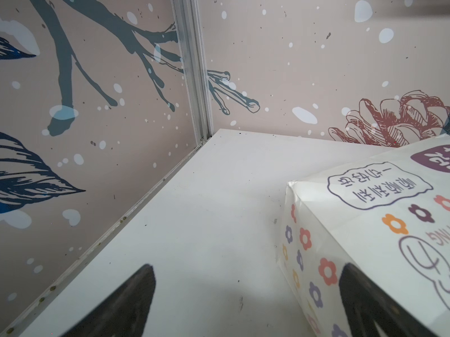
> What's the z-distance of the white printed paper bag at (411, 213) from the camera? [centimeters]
12.1 centimeters
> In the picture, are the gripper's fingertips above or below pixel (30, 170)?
below
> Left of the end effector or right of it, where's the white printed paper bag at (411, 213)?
right
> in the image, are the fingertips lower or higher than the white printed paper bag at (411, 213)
lower
